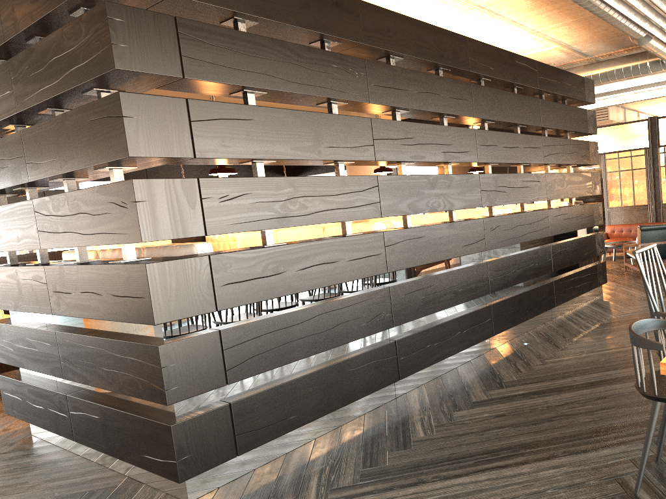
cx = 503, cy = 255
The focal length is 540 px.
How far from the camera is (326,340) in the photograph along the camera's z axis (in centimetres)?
331

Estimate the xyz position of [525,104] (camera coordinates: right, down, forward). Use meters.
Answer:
(0.21, -1.50, 5.40)

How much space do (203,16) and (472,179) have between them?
2272 millimetres

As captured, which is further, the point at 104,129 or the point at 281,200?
the point at 281,200

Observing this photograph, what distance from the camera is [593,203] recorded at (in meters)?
6.79

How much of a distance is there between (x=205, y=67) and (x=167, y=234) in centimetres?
86

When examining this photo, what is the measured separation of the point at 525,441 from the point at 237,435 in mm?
1522

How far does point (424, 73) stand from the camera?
4.11m

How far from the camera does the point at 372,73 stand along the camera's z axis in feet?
12.0

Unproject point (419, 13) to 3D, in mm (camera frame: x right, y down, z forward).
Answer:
(-783, -2209, 4954)

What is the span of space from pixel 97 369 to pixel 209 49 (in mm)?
1800

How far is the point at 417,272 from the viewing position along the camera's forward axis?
161 inches

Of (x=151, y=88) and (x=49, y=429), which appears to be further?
(x=49, y=429)

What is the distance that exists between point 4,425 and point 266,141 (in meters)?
3.24

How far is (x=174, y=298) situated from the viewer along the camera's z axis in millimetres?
2573

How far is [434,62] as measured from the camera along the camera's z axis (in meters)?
4.21

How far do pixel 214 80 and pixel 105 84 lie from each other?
1.58 ft

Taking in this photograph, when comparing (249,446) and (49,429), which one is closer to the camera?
(249,446)

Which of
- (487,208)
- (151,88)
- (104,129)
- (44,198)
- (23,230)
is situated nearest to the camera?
(104,129)

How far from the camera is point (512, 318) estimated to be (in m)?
5.13

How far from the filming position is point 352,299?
349 centimetres

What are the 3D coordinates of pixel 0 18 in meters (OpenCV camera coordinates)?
(-2.78, -1.31, 2.99)

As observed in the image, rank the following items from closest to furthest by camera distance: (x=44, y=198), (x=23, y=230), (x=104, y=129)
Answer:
(x=104, y=129) < (x=44, y=198) < (x=23, y=230)
